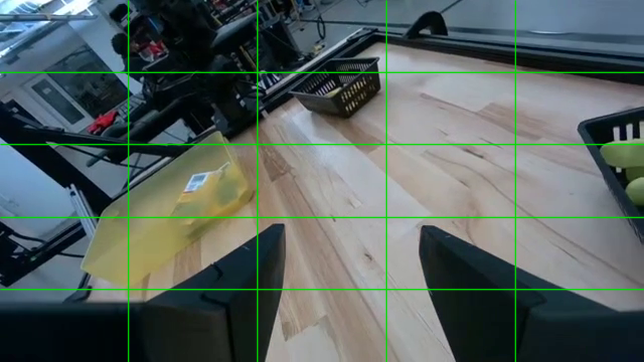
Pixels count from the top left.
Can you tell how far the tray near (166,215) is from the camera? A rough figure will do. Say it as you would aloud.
Forty-six centimetres.
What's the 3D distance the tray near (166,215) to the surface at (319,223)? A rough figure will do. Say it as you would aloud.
Twenty-three centimetres.
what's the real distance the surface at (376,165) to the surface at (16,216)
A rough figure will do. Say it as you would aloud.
Four hundred fifty-four centimetres.
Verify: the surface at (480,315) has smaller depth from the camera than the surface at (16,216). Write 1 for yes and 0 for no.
1
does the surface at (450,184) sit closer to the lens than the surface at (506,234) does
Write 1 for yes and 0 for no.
0
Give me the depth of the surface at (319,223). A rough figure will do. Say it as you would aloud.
Thirty-eight centimetres.
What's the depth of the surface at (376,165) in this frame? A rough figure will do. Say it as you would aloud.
Forty-one centimetres.
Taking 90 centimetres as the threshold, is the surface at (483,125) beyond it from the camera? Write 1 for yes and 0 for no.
0
